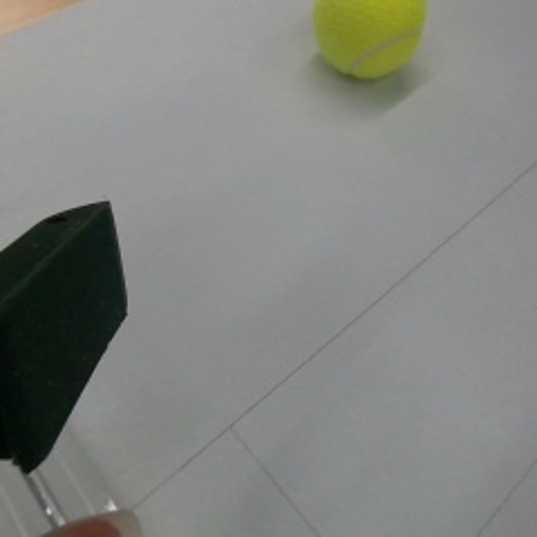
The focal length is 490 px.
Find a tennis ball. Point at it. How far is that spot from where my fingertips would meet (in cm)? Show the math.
Where the fingertips would meet: pixel (325, 247), depth ≈ 10.8 cm
Tennis ball: pixel (370, 34), depth ≈ 26.4 cm
Forward = object depth - fingertip depth = 26.4 - 10.8 = 15.6 cm
Right of the fingertips ≈ 3.1 cm
Down from the fingertips ≈ -12.3 cm
Distance = √(forward² + right² + down²) = √(15.6² + 3.1² + (-12.3)²) = 20.1 cm
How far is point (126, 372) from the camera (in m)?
0.204
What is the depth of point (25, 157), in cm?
26.4
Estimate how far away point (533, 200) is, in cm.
26.4
